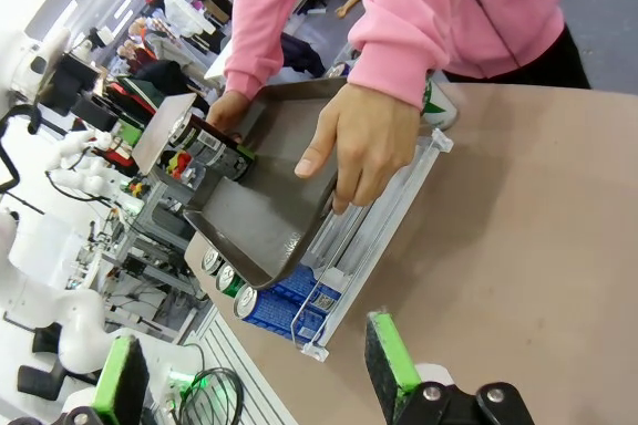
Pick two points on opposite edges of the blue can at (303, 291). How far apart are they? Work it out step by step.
Real size: about 4.7 cm
Edges: (299, 303), (312, 271)
Size in pixels = sqrt((312 - 299)^2 + (303 - 271)^2) = 35 px
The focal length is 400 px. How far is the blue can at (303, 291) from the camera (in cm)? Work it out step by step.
Depth = focal length * real size / size in pixels = 400 * 4.7 / 35 = 53.7 cm
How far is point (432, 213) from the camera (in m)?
0.538
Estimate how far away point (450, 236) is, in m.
0.497
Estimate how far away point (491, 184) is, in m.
0.481
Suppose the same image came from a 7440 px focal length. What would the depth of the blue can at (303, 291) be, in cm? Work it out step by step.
Depth = focal length * real size / size in pixels = 7440 * 4.7 / 35 = 999.1 cm
